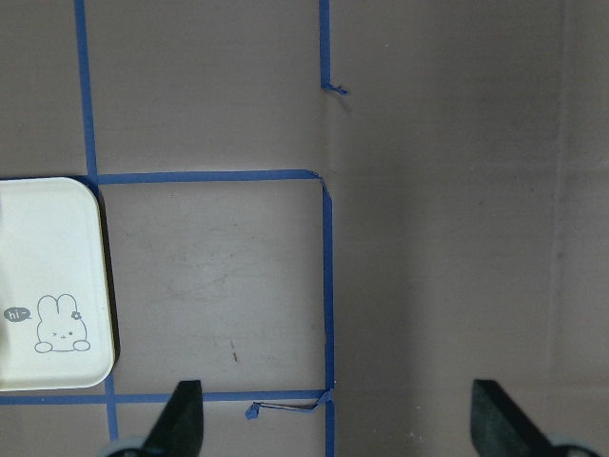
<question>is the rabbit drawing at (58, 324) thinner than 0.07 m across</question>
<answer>yes</answer>
